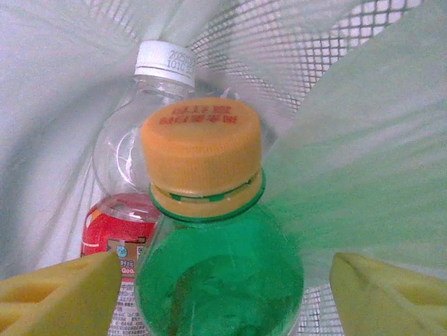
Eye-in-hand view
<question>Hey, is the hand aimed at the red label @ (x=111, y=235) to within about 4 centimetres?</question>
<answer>No</answer>
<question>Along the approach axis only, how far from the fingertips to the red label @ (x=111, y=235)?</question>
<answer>About 31 millimetres</answer>
